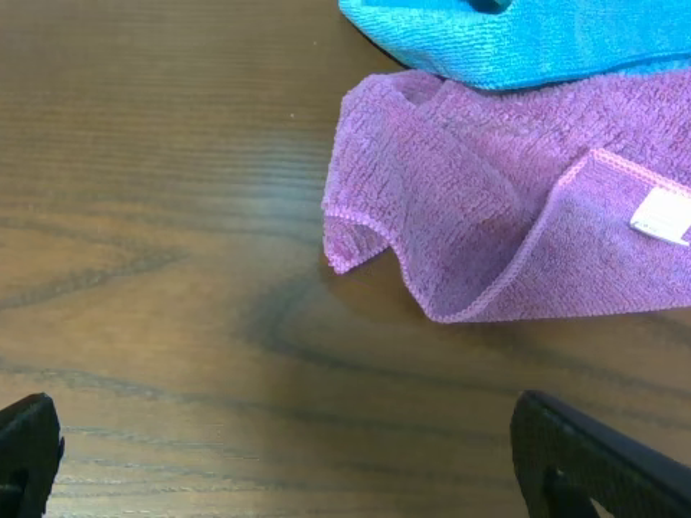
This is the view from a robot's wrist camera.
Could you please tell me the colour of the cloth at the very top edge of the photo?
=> Bright blue
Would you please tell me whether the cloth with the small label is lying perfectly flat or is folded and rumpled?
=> It is folded and rumpled.
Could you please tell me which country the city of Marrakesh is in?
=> Marrakesh is in Morocco.
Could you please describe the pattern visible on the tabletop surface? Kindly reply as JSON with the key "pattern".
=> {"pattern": "wood grain"}
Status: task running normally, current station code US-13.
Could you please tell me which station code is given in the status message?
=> US-13
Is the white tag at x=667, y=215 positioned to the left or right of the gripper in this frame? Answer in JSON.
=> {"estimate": "right"}
